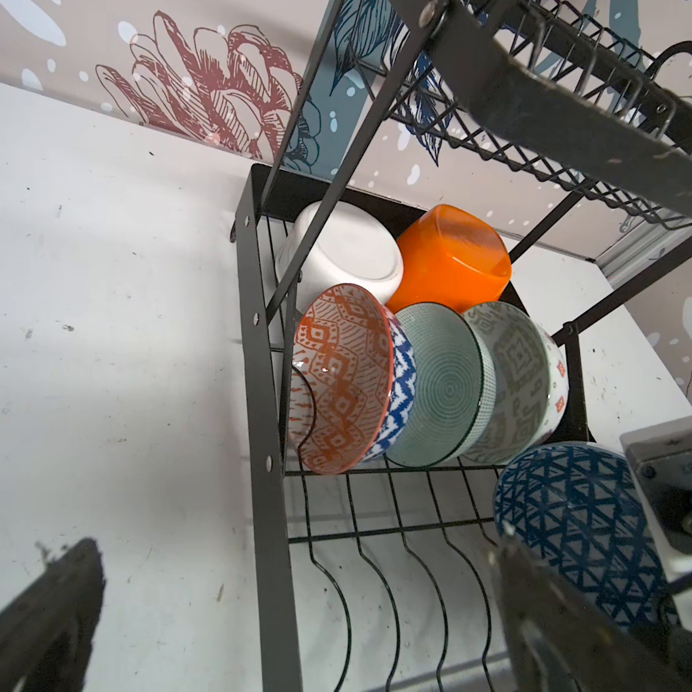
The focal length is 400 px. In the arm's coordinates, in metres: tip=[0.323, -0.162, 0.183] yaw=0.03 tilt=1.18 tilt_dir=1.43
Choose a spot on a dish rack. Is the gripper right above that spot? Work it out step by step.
Dish rack: at (579, 119)
Going straight down, the gripper lands at: (170, 627)
Error right in the picture ≈ 0.068 m
Error up in the picture ≈ 0.106 m
Picture right, in the arm's axes = (cos(yaw), sin(yaw)) = (cos(0.03), sin(0.03)) = (1.000, 0.030)
Picture up, in the arm's axes = (-sin(yaw), cos(yaw)) = (-0.030, 1.000)
Move = error right × picture right + error up × picture up = 0.068 × (1.000, 0.030) + 0.106 × (-0.030, 1.000) = (0.065, 0.108) m
Goal = tip + move = (0.323, -0.162) + (0.065, 0.108) = (0.388, -0.054) m
Length of the move = √(0.065² + 0.108²) = 0.126 m
Lined up (within 0.02 m)? 0.126 ≥ 0.02, so no
